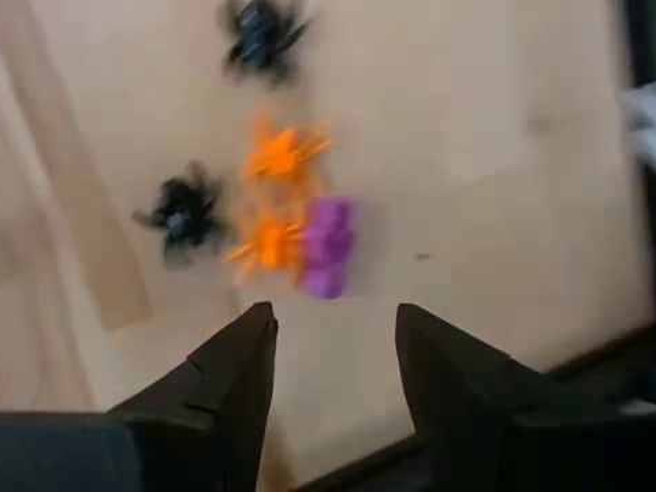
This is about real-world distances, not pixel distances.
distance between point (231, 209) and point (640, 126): 18 cm
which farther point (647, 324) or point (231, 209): point (647, 324)
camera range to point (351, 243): 17 cm
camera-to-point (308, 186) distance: 16 cm
